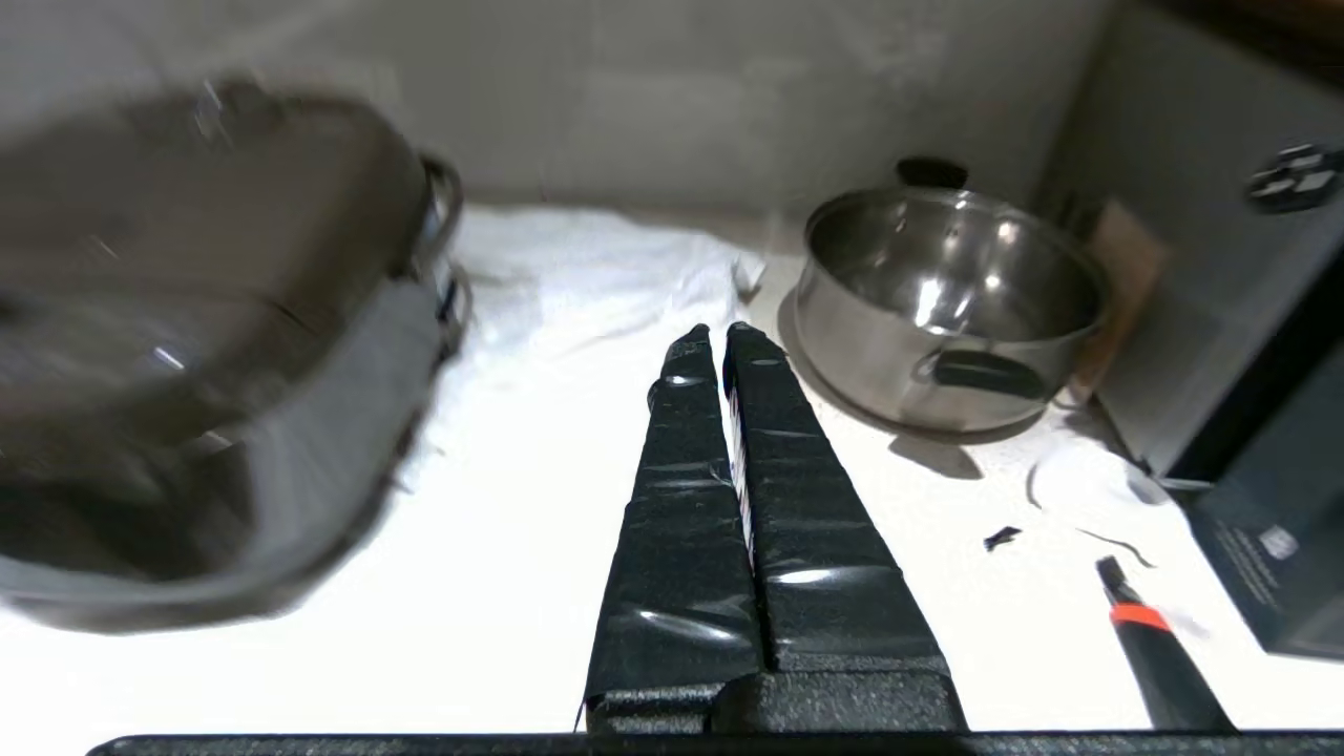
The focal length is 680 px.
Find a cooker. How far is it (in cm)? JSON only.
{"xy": [210, 348], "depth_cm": 30.7}
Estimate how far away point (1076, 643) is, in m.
0.405
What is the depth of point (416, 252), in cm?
42.9
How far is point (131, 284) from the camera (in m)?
0.328
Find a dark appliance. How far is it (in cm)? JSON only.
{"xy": [1261, 526], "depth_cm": 40.9}
